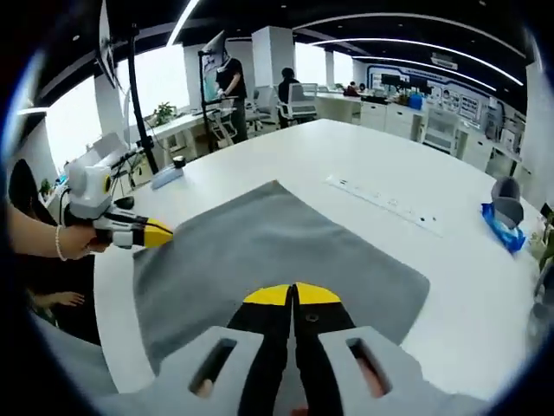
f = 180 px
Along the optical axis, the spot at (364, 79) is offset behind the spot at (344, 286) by 5.29 m.
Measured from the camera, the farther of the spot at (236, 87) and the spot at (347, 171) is the spot at (236, 87).
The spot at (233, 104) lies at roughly 2.11 m from the camera.
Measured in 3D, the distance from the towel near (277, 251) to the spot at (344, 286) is 0.11 m.
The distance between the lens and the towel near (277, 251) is 0.26 m.
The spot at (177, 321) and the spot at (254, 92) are 4.04 m apart.
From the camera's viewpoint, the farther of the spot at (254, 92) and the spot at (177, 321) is the spot at (254, 92).
